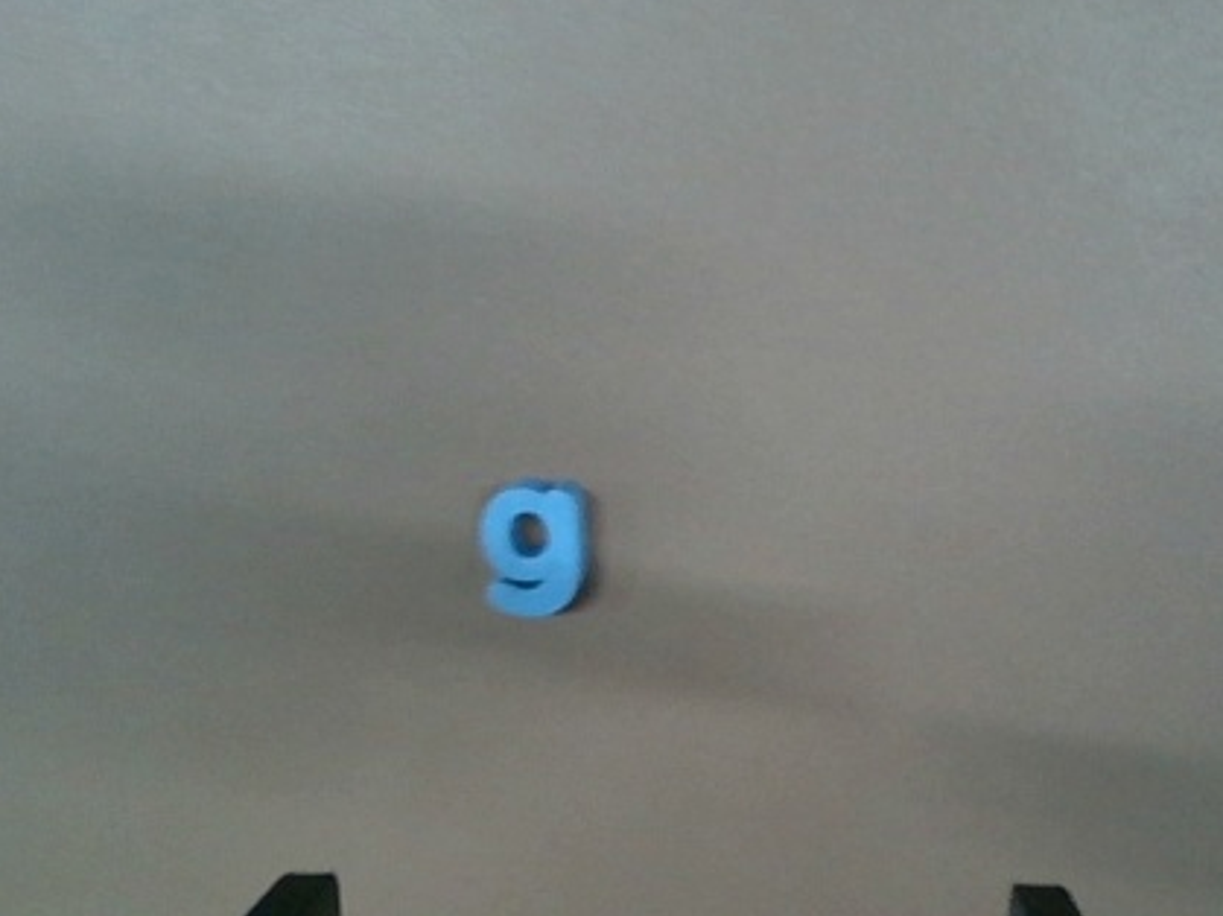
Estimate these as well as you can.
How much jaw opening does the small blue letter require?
2.6cm
